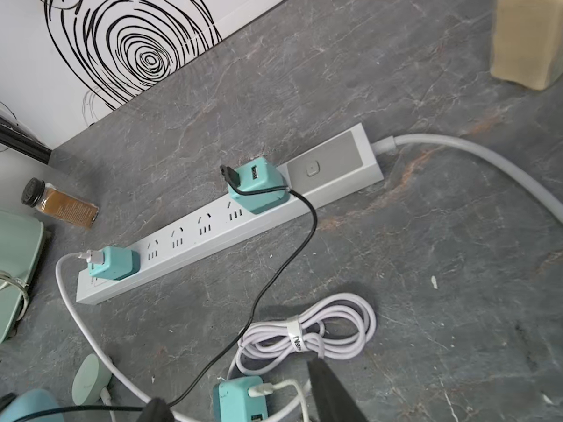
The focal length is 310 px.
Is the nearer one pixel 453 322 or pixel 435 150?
pixel 453 322

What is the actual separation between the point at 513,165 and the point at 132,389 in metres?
0.409

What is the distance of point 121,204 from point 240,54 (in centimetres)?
31.7

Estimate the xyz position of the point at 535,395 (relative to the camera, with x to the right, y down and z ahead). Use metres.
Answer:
(0.158, 0.109, 0.215)

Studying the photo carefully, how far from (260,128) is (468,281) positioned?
292mm

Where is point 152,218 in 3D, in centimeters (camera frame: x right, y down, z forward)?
(-19.8, 1.1, 45.7)

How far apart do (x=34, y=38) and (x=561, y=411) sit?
0.831 metres

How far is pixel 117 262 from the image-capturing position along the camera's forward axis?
0.363 metres

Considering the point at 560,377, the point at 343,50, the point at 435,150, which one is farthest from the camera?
the point at 343,50

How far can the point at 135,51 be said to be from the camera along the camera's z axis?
57.6 centimetres

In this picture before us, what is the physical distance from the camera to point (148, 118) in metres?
0.597

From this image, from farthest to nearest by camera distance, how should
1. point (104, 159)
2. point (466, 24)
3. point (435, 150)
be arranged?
point (104, 159) > point (466, 24) > point (435, 150)

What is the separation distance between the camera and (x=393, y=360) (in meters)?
0.253

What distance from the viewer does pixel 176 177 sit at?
0.472 m

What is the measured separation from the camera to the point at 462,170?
11.63 inches

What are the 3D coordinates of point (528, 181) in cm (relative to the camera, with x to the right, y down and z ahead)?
(19.0, -2.1, 27.0)

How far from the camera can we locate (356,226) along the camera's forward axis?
0.314 metres

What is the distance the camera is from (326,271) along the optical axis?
0.306 metres

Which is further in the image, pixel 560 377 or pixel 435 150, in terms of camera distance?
pixel 435 150

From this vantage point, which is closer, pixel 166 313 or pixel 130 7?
pixel 166 313

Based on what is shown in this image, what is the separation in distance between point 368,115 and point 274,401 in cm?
28.8

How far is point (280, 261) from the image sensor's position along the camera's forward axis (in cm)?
33.2

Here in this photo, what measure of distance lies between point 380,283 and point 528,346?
99 mm
